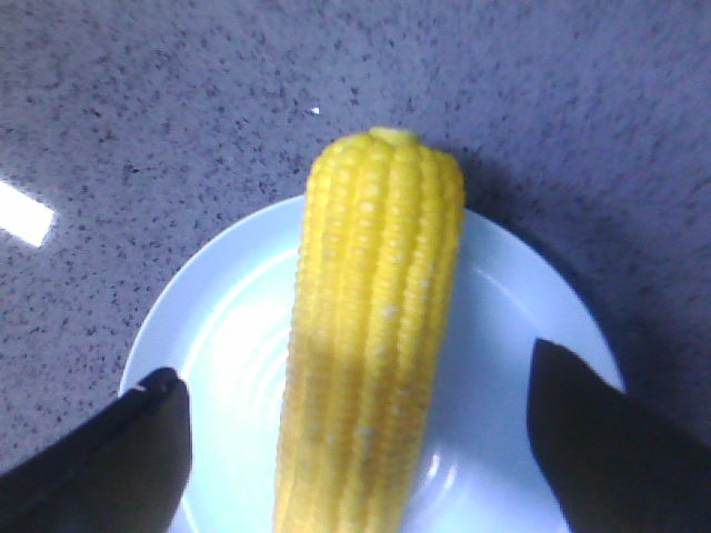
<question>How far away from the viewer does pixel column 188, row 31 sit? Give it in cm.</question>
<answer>24.2 cm</answer>
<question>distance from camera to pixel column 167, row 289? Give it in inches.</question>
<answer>8.2 in</answer>
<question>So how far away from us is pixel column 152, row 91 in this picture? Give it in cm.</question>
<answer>24.3 cm</answer>
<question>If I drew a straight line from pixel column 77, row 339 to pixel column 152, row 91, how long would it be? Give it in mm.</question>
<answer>113 mm</answer>
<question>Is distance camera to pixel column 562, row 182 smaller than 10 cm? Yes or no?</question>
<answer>No</answer>
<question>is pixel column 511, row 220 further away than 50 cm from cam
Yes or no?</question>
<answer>No</answer>
